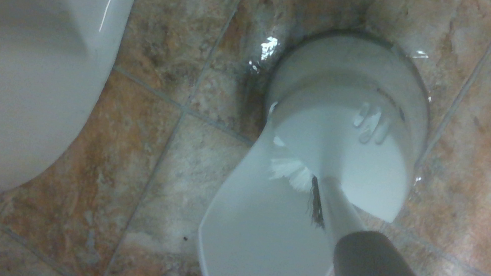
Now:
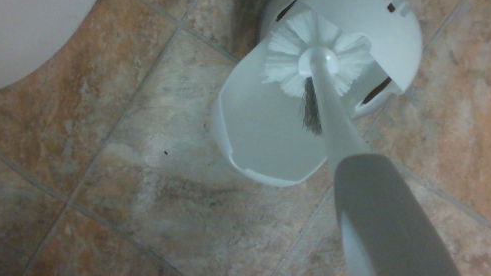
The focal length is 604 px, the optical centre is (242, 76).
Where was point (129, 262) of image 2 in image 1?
out of view
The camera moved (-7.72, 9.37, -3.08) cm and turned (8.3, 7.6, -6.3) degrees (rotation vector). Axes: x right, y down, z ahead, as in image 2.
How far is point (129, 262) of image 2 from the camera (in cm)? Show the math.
Match in image 1: out of view, so can't triangulate
Depth ≈ 56.1 cm
